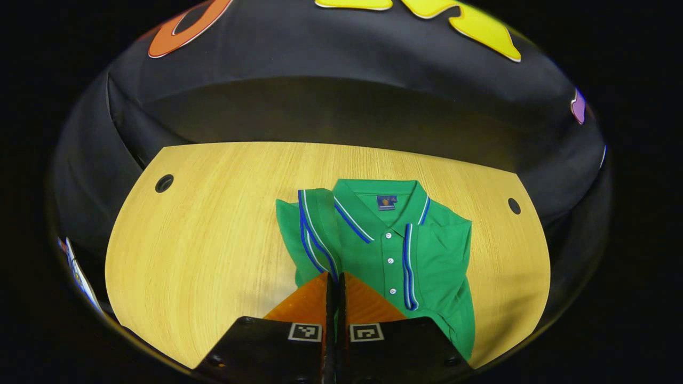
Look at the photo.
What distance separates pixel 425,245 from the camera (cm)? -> 23 centimetres.
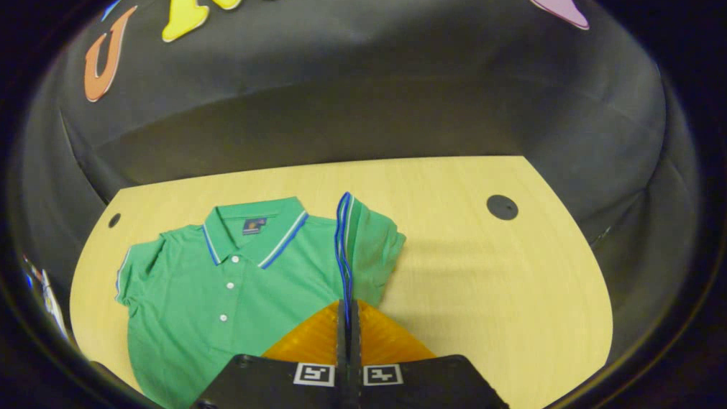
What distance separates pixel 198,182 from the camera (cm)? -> 40 centimetres.
